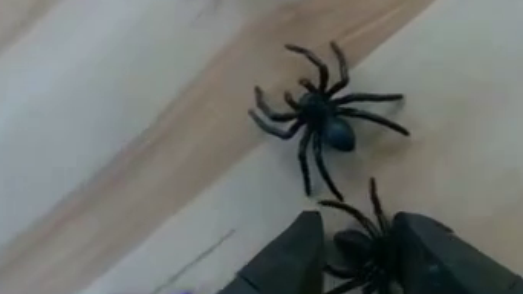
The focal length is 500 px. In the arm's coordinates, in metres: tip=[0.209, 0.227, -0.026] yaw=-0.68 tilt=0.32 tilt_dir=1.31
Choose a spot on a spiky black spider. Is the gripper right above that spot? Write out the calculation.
Spiky black spider: pixel (367, 261)
Spot straight below the gripper: (370, 239)
Gap right in the image ≈ 0.000 m
Gap up in the image ≈ 0.000 m
Image right, in the arm's axes = (cos(yaw), sin(yaw)) = (cos(-0.68), sin(-0.68)) = (0.778, -0.629)
Image up, in the arm's axes = (-sin(yaw), cos(yaw)) = (0.629, 0.778)
Move = gap right × image right + gap up × image up = 0.000 × (0.778, -0.629) + 0.000 × (0.629, 0.778) = (0.000, 0.000) m
Target = tip + move = (0.209, 0.227) + (0.000, 0.000) = (0.209, 0.227) m
Length of the move = √(0.000² + 0.000²) = 0.000 m
Lined up (within 0.02 m)? 0.000 < 0.02, so yes
